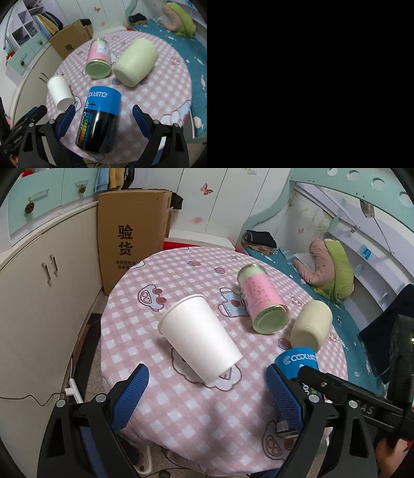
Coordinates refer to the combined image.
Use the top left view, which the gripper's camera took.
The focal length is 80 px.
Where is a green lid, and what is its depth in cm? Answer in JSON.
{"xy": [99, 60], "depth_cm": 18.0}
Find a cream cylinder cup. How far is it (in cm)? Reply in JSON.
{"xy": [135, 62], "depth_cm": 13.5}
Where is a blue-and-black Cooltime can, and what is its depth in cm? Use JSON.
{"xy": [99, 121], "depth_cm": 10.2}
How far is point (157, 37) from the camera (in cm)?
25.3
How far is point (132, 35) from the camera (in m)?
0.316
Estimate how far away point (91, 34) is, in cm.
122.4
